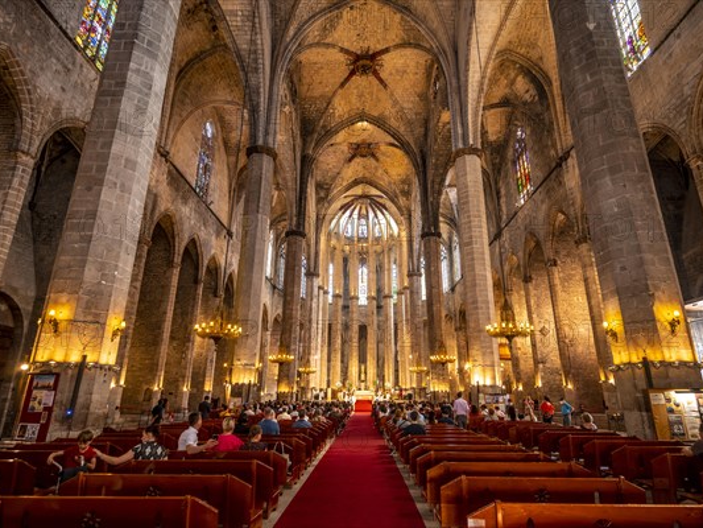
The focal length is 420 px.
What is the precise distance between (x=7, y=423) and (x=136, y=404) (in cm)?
482

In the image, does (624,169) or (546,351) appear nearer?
(624,169)

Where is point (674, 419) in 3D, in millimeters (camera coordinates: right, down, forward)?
(5015, 2404, 6306)

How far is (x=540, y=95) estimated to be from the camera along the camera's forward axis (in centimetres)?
1949

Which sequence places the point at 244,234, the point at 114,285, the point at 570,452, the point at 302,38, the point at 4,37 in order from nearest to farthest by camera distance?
the point at 570,452 → the point at 114,285 → the point at 4,37 → the point at 244,234 → the point at 302,38

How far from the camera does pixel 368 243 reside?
44494mm

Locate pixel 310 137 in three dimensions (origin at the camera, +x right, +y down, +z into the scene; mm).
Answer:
(-2708, -8415, 27983)

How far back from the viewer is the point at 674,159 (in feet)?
52.7

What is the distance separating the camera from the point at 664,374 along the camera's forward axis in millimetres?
6753

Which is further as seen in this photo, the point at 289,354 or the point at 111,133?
the point at 289,354

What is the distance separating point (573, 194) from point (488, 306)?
6.06 metres

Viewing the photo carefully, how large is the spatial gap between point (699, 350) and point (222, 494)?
18528mm

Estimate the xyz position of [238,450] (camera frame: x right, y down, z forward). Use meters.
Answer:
(-1.36, 2.25, 5.08)

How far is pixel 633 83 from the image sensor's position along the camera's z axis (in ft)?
44.6

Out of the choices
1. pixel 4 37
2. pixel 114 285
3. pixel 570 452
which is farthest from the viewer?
pixel 4 37

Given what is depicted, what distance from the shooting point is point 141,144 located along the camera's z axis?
811cm

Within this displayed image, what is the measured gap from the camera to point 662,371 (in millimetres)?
6769

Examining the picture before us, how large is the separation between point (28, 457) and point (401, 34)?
23399 mm

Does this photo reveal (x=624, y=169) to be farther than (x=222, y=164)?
No

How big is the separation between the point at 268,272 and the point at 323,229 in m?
6.63

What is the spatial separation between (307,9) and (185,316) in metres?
16.0

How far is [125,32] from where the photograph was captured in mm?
8406

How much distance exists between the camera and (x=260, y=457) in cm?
495
